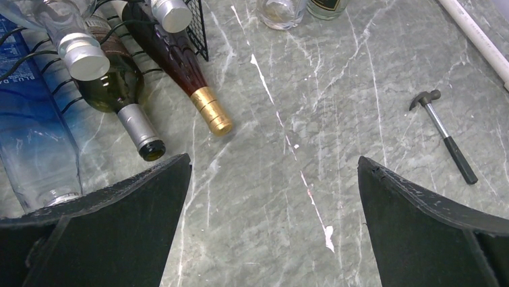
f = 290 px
<question>In the camera's view, which direction should the gripper travel to reach the wine bottle located at column 110, row 92, left or right?</question>
<answer>left</answer>
<question>The arm nudges the gold cap located at column 203, row 98 directly toward the blue bottle located at column 38, row 146. In which image direction does the gold cap located at column 203, row 98 move, left or right?</question>
<answer>left</answer>
<question>Which way, rightward or leftward in the camera's view, must the gold cap located at column 203, row 98 be slid to knock into the wine bottle located at column 110, row 92?</question>
<answer>leftward</answer>
<question>To push the blue bottle located at column 38, row 146 off the nearer of the photo's left and right edges, which side of it do I poke, right or left?</question>
<answer>right</answer>
